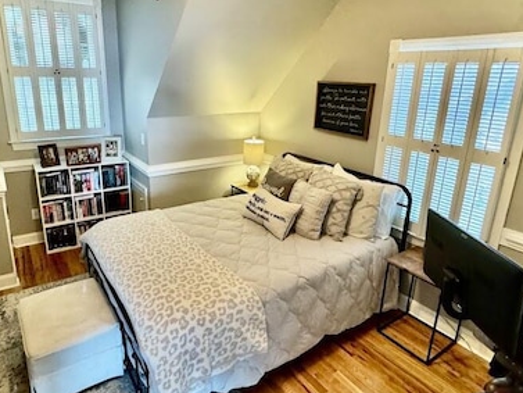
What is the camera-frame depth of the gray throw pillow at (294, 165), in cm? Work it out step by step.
Opposite edges: (272, 159), (310, 175)
True size across the view ≈ 35.0 cm
Size in pixels = √((310 − 272)² + (175 − 159)²) = 41 px
Focal length ≈ 350 px
Distance from the camera = focal length × true size ÷ size in pixels = 350 × 35.0 ÷ 41 = 298.8 cm
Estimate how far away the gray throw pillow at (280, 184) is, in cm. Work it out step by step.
Opposite edges: (263, 178), (291, 190)
True size across the view ≈ 24.8 cm
Size in pixels = √((291 − 263)² + (190 − 178)²) = 30 px
Distance from the camera = focal length × true size ÷ size in pixels = 350 × 24.8 ÷ 30 = 289.3 cm
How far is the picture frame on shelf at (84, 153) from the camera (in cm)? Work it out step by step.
Opposite edges: (64, 156), (100, 153)
True size across the view ≈ 38.2 cm
Size in pixels = √((100 − 64)² + (156 − 153)²) = 36 px
Distance from the camera = focal length × true size ÷ size in pixels = 350 × 38.2 ÷ 36 = 371.4 cm
